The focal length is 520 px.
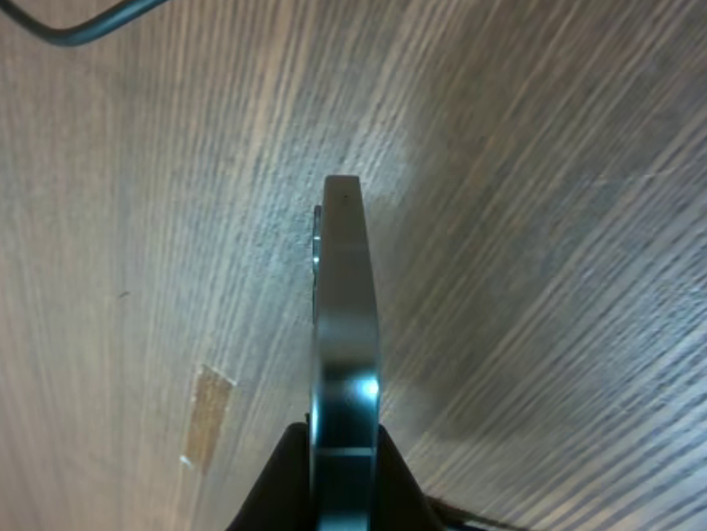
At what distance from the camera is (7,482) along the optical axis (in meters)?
0.432

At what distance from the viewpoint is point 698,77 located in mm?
103

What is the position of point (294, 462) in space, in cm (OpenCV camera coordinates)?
(-0.9, 2.9, 7.5)

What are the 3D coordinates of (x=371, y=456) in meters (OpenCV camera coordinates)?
(0.002, 0.025, 0.068)

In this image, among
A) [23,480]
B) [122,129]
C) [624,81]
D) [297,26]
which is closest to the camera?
[624,81]

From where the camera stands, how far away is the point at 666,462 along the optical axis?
15.5 cm

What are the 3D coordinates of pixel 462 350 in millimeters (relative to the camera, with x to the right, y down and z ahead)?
(33, 26, 162)

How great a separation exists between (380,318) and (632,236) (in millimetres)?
76

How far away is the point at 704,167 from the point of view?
111 millimetres

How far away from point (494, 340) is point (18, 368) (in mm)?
284

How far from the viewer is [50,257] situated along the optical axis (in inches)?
8.94

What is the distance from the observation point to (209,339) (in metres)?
0.210

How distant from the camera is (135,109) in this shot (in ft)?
0.536

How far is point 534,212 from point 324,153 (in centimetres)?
5.8

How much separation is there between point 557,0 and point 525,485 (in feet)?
0.501

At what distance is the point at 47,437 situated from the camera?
0.342 meters

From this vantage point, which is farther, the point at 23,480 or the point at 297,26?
the point at 23,480

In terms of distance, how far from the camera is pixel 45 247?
22.4cm

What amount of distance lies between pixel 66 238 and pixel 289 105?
131 millimetres

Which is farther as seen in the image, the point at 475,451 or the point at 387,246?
the point at 475,451

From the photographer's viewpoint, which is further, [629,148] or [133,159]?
[133,159]

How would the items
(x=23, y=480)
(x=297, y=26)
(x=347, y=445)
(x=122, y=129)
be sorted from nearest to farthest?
1. (x=347, y=445)
2. (x=297, y=26)
3. (x=122, y=129)
4. (x=23, y=480)

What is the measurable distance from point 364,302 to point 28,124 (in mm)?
177
